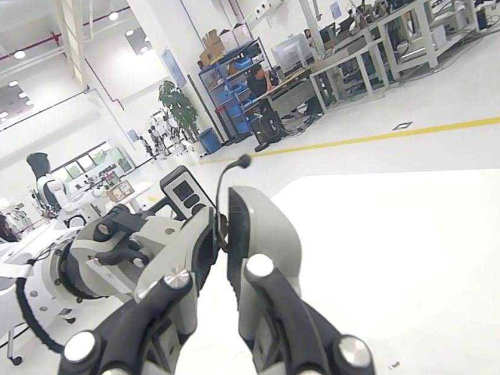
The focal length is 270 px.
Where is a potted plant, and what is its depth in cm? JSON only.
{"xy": [174, 99], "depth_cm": 529.3}
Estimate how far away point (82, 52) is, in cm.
586.4
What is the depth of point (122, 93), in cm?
649.5
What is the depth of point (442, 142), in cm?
182.2
